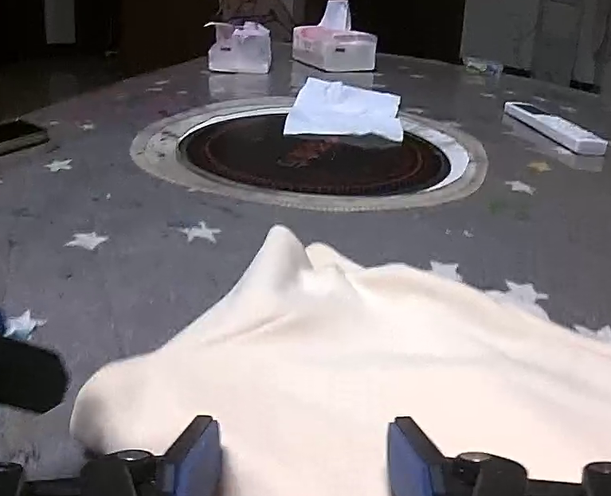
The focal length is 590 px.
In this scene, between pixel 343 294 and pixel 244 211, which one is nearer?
pixel 343 294

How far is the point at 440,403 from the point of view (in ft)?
0.634

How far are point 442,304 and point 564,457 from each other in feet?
0.303

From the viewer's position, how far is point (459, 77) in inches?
34.92

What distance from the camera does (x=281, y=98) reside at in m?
0.681

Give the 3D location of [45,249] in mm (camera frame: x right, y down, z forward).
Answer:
(-152, -1, 325)

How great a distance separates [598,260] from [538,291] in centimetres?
7.7

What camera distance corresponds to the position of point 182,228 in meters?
0.357

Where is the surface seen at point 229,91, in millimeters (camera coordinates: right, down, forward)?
(-92, -193, 704)

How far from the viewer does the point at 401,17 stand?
4672 millimetres

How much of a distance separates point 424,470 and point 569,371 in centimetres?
14.2

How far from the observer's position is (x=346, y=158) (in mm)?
501

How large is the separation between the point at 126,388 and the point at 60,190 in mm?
269

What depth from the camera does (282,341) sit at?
8.50 inches

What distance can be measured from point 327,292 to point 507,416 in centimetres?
9.3

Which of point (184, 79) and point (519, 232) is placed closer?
point (519, 232)

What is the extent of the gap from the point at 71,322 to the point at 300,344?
0.118 metres

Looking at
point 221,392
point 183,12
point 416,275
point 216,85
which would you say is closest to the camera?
point 221,392

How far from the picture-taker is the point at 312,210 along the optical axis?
393 mm

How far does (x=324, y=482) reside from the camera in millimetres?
163

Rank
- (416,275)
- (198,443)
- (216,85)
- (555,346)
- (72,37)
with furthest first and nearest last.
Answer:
(72,37)
(216,85)
(416,275)
(555,346)
(198,443)

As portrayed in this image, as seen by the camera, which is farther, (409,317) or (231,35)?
(231,35)

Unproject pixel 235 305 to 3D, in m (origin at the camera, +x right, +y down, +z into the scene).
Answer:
(-0.027, 0.022, 0.230)
